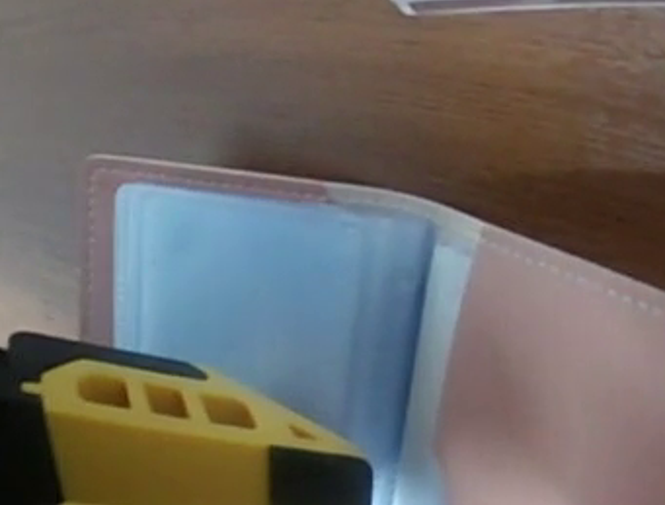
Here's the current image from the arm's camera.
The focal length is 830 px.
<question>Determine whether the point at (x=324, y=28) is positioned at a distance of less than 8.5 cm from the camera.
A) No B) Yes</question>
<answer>A)</answer>
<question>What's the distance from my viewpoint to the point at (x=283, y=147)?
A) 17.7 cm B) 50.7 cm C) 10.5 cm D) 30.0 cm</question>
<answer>A)</answer>
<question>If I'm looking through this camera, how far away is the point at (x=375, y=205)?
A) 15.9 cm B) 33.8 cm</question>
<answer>A)</answer>
